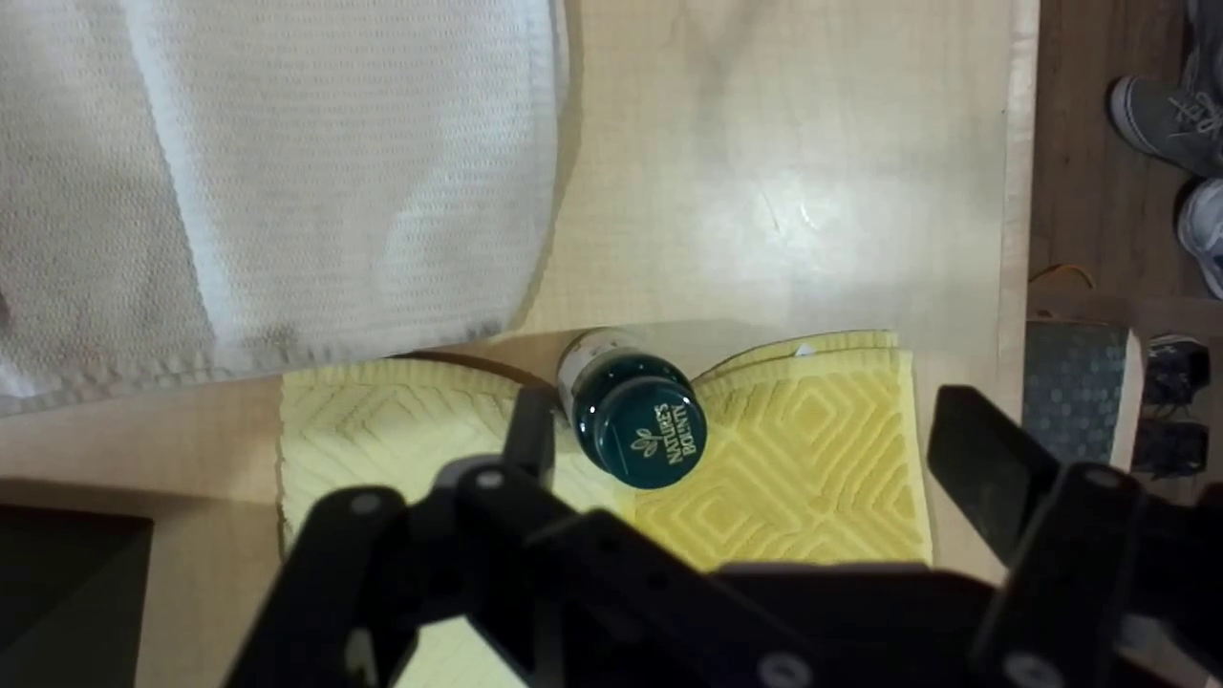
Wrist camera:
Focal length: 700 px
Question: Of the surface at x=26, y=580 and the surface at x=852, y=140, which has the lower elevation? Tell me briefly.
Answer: The one that's lower is the surface at x=852, y=140.

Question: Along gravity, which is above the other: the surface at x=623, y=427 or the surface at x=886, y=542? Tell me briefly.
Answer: The one that's higher is the surface at x=623, y=427.

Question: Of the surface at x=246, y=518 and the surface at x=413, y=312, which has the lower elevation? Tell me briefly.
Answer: The one that's lower is the surface at x=246, y=518.

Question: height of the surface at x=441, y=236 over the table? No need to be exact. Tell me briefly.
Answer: Measured up from the table, the surface at x=441, y=236 is at 23 millimetres.

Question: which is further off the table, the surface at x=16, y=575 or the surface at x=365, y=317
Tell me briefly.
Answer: The one that's higher is the surface at x=16, y=575.

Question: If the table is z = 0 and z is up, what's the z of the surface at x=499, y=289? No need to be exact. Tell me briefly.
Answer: Relative to the table, the height of the surface at x=499, y=289 is 16 millimetres.

